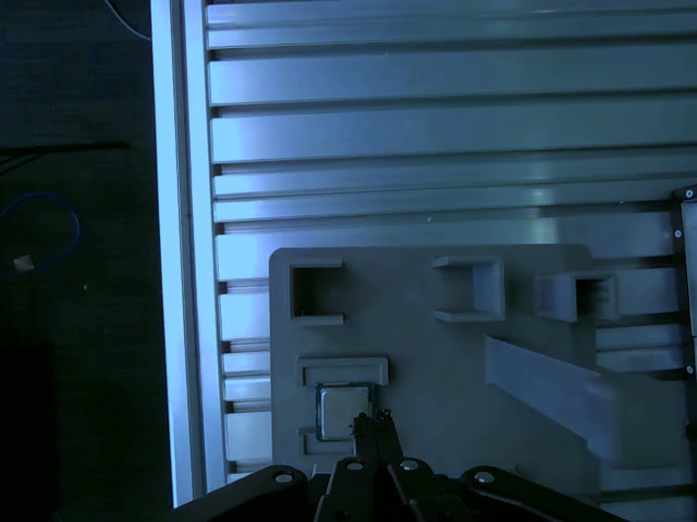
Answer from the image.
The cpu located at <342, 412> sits 10.5 inches from the camera.
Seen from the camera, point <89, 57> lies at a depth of 45.7 inches.
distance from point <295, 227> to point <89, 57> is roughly 48.2 inches
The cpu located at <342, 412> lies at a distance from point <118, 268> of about 41.8 inches.
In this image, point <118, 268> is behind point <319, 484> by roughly 40.3 inches.
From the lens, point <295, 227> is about 11.6 inches away.
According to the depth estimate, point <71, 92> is 45.5 inches from the camera.
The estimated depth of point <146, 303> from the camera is 44.5 inches.
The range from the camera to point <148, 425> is 43.8 inches.
